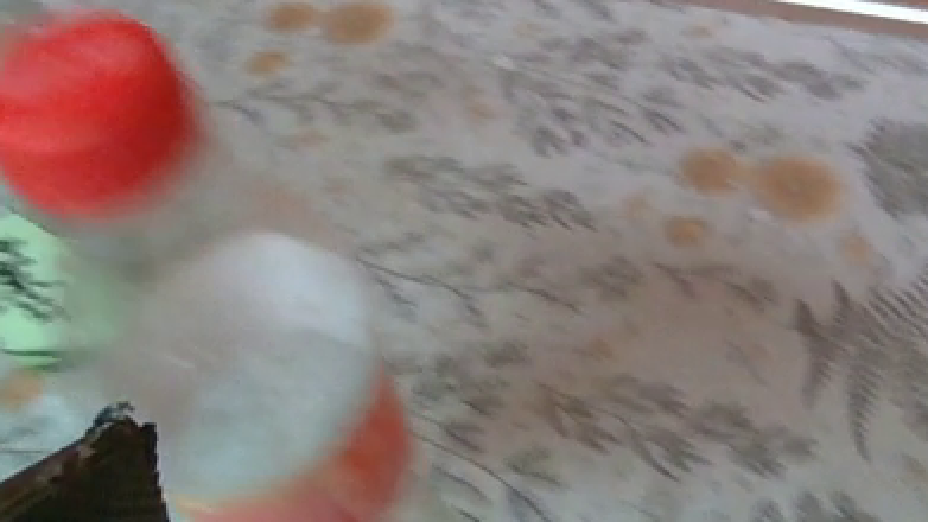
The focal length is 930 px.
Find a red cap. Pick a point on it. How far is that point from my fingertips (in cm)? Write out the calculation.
Where the fingertips would meet: pixel (597, 465), depth ~ 9.6 cm
Red cap: pixel (81, 112), depth ~ 13.4 cm
Forward = object depth - fingertip depth = 13.4 - 9.6 = 3.8 cm
Right of the fingertips ~ -7.4 cm
Down from the fingertips ~ -3.8 cm
Total distance = sqrt(forward**2 + right**2 + down**2) = sqrt(3.8**2 + (-7.4)**2 + (-3.8)**2) = 9.1 cm
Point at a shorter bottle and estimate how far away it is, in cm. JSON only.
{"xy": [267, 385], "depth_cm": 17.1}
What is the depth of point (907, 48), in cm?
49.2
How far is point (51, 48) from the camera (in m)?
0.14
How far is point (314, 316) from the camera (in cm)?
17.9
